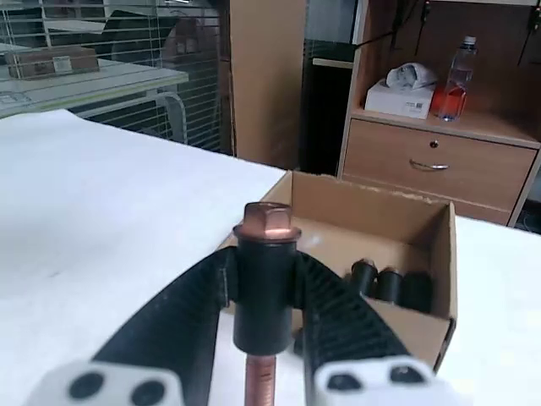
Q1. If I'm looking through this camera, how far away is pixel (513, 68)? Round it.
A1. 112 cm.

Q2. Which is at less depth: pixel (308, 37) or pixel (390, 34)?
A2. Pixel (390, 34).

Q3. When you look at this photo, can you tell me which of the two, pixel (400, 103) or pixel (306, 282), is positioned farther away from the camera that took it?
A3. Pixel (400, 103).

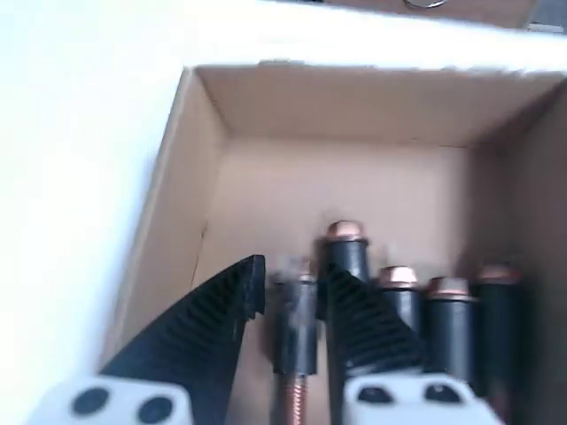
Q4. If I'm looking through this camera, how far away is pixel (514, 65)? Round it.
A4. 21 cm.

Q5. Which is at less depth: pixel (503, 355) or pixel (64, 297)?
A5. Pixel (503, 355).

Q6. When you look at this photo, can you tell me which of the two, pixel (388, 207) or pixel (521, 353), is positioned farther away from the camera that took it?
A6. Pixel (388, 207).

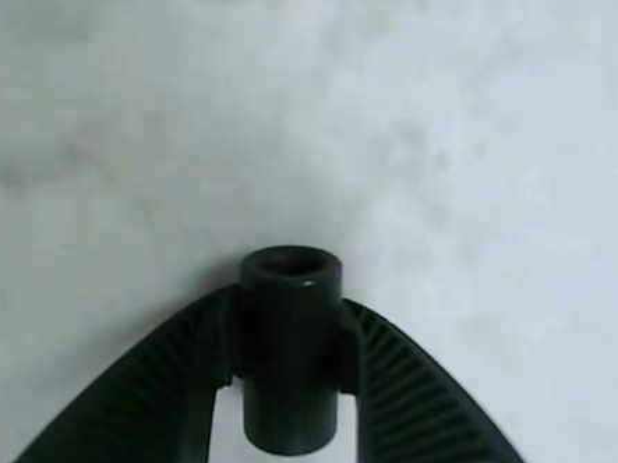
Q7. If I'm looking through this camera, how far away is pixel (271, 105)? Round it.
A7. 12 cm.

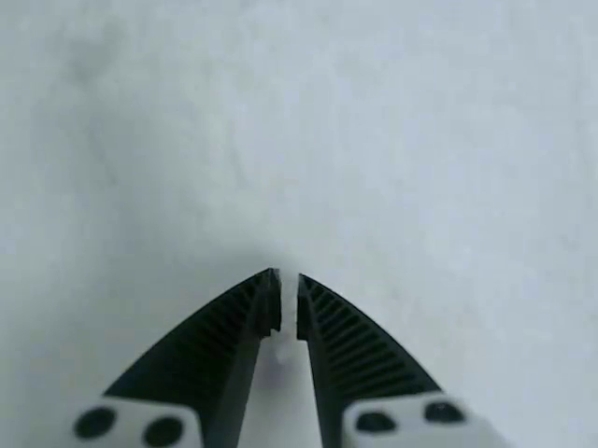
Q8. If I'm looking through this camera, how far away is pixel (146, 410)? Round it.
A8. 7 cm.

